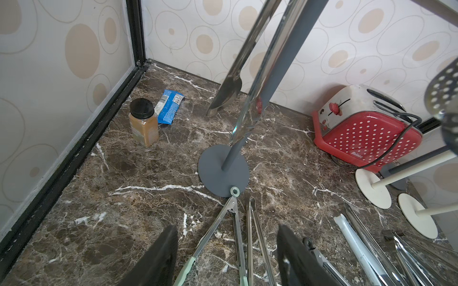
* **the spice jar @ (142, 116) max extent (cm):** 10.5
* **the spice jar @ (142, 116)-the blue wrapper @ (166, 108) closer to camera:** spice jar
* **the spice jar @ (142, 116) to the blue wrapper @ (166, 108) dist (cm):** 14.3
